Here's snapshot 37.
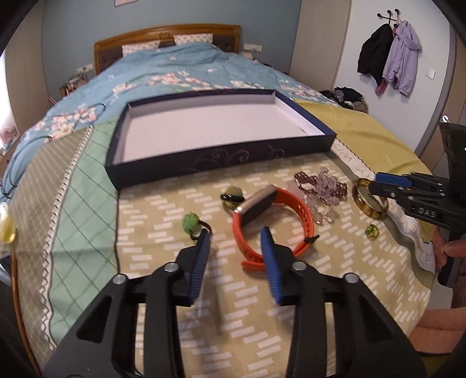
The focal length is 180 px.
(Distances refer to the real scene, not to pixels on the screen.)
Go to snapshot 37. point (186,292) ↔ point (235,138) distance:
21 cm
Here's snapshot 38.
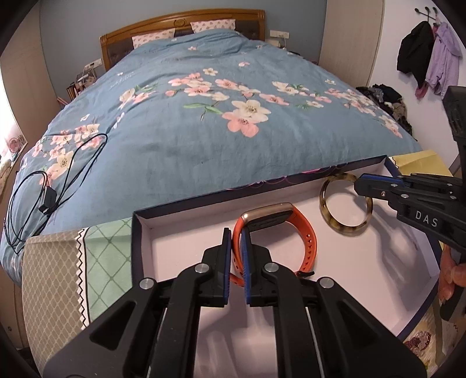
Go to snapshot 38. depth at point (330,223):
15 cm
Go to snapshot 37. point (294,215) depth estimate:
16 cm
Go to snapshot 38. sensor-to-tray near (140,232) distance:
13 cm
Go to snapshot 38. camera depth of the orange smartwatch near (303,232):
14 cm
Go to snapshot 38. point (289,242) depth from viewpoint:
14 cm
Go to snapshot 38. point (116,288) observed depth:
11 cm
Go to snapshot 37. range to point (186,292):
6 cm
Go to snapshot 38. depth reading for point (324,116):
44 cm
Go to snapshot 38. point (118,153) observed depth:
29 cm
